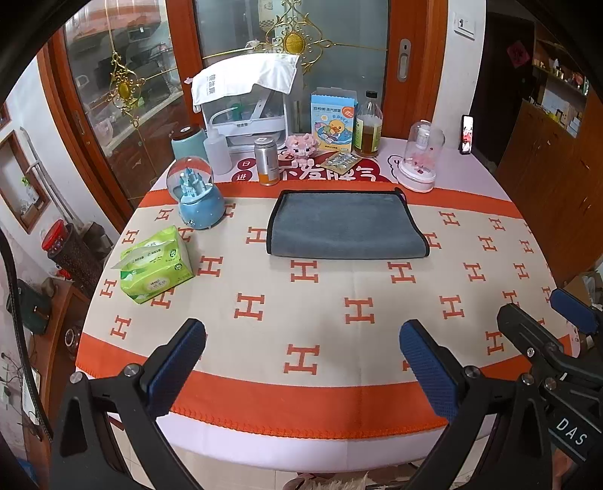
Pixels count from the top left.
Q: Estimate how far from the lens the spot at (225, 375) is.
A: It's roughly 29.6 cm from the lens.
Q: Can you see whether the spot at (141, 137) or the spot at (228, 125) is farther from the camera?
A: the spot at (141, 137)
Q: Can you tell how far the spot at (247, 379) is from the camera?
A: Around 29.5 cm.
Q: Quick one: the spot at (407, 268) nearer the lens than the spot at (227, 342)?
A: no
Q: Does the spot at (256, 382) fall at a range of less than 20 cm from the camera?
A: no
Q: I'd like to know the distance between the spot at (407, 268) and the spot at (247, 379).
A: The distance is about 32.8 cm.
